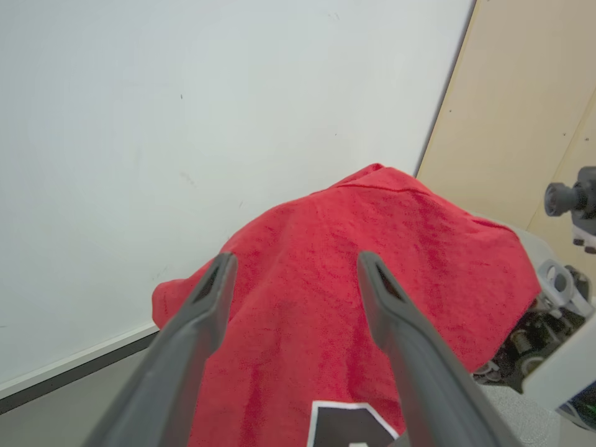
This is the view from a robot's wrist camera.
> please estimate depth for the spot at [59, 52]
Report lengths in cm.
42.3 centimeters.
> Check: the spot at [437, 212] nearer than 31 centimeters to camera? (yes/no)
Yes.
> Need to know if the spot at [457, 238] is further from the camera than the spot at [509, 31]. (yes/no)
No.
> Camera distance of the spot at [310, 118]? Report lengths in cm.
88.7 centimeters.
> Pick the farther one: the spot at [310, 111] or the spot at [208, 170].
The spot at [310, 111].
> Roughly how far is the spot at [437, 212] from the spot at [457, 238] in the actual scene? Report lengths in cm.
1.7 centimeters.
